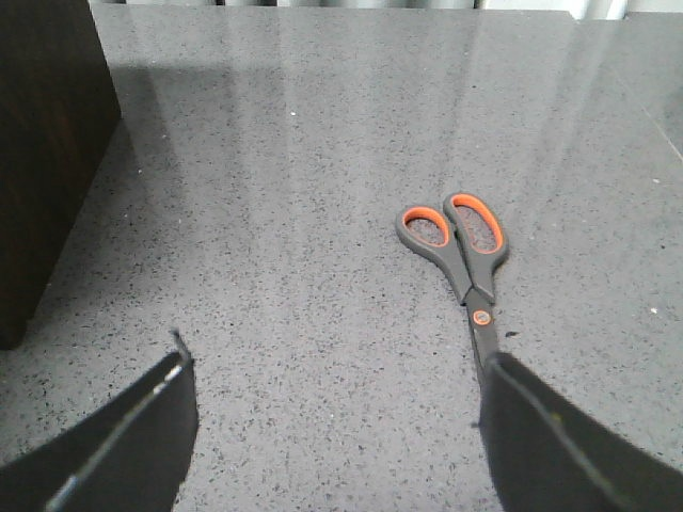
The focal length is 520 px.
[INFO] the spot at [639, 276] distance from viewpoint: 36.7 cm
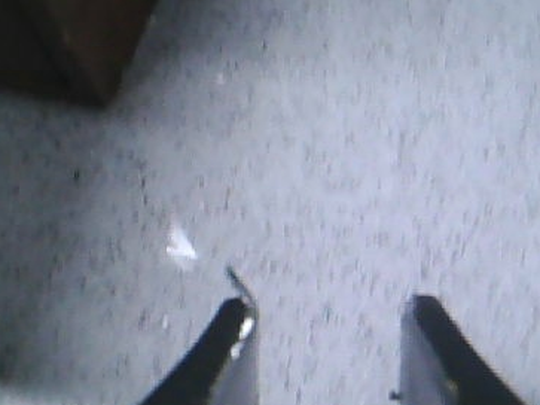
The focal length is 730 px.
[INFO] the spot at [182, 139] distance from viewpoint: 30.9 cm
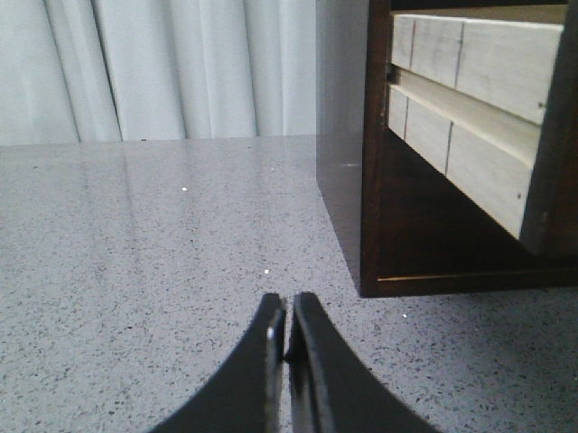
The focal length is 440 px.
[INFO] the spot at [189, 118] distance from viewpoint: 74.8 cm
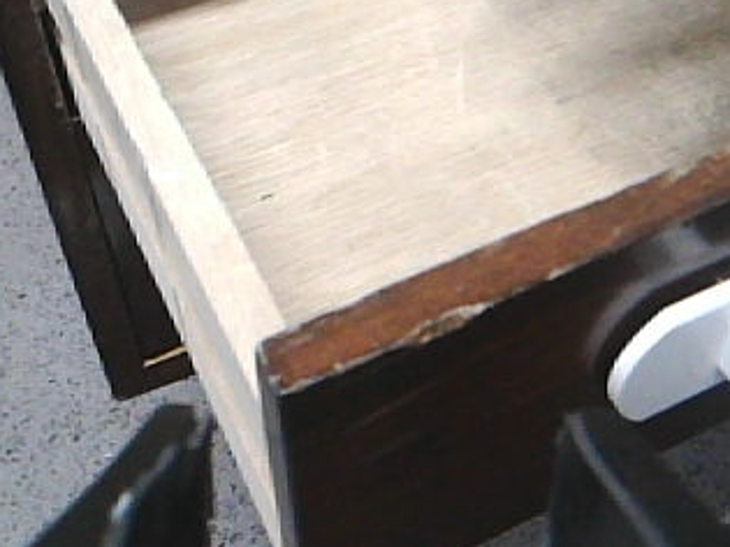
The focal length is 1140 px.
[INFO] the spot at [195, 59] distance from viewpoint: 30.0 cm
